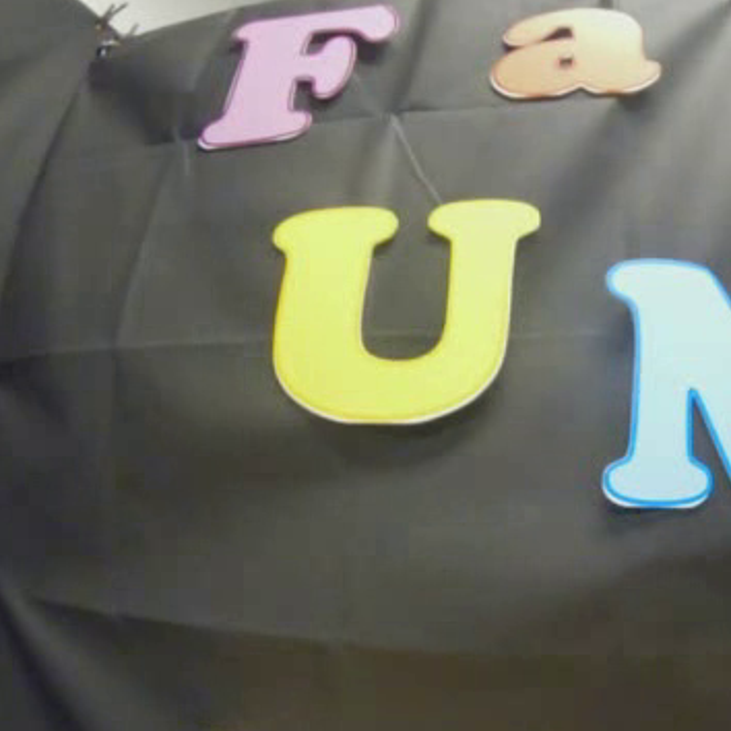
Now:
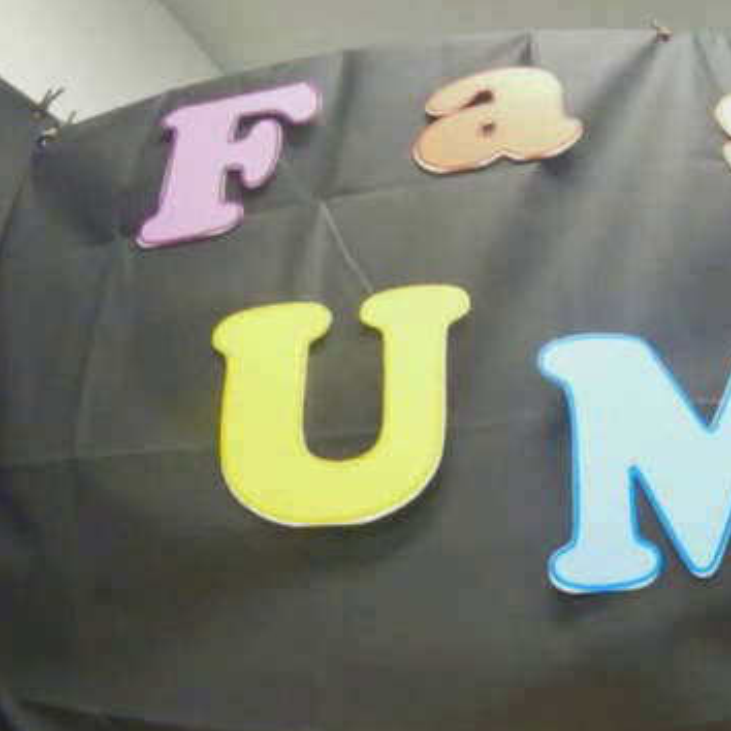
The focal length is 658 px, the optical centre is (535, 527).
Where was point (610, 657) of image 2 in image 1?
[654, 575]
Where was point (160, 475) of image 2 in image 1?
[204, 367]
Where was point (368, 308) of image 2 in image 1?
[437, 217]
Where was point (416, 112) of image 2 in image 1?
[494, 41]
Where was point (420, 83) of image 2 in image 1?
[499, 15]
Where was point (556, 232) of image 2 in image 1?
[629, 163]
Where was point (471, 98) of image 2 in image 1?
[551, 32]
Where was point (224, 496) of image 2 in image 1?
[272, 389]
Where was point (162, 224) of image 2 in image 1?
[226, 127]
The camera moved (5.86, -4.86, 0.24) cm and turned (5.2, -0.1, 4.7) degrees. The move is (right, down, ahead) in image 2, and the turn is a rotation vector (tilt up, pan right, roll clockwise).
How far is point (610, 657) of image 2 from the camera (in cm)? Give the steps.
Match in image 1: (654, 575)
Lens distortion: too large to triangulate
Depth by eye ≈ 73.0 cm
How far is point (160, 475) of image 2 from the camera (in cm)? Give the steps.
Match in image 1: (204, 367)
Lens distortion: too large to triangulate
Depth by eye ≈ 77.0 cm
